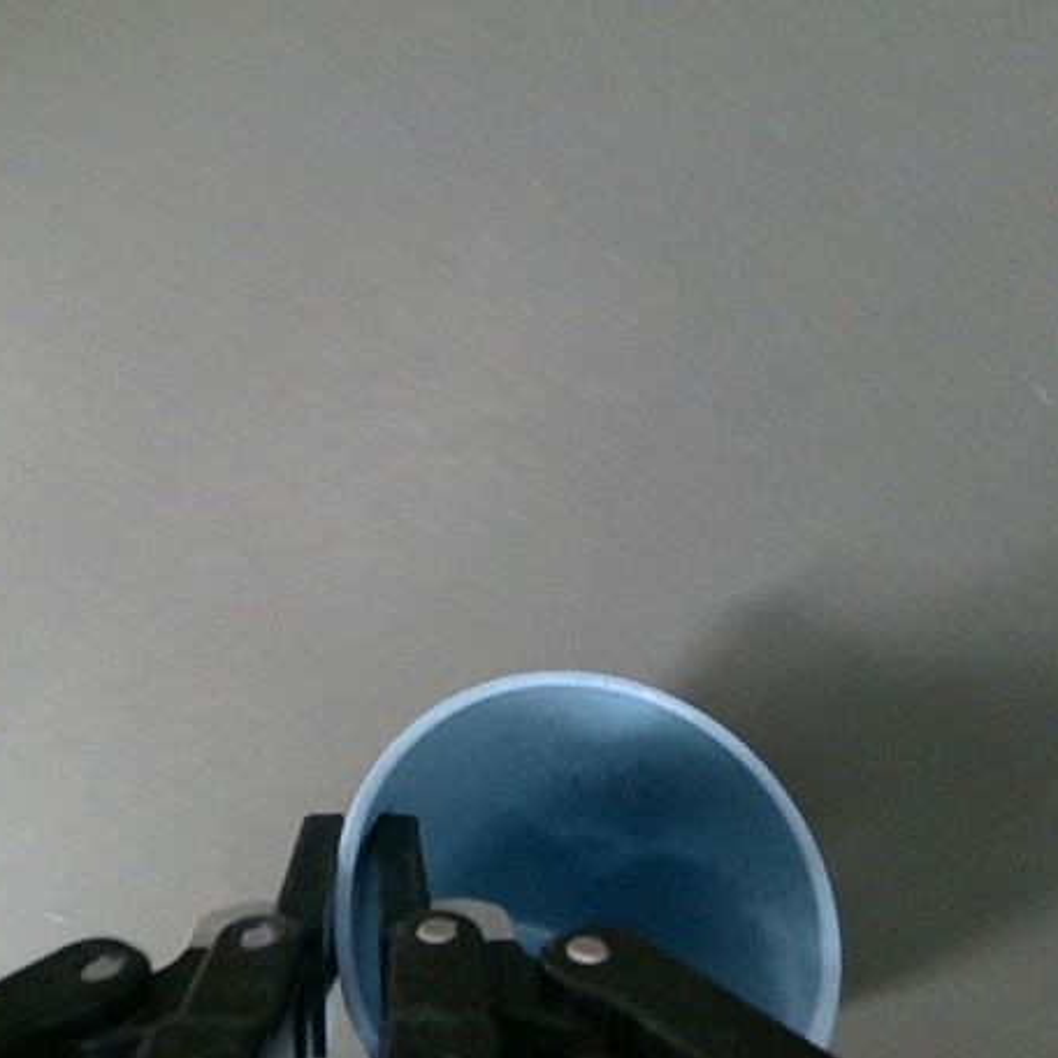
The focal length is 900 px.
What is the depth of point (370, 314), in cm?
22.7
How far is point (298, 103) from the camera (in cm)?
22.3
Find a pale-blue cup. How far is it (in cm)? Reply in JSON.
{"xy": [578, 799], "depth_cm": 18.9}
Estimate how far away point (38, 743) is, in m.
0.348
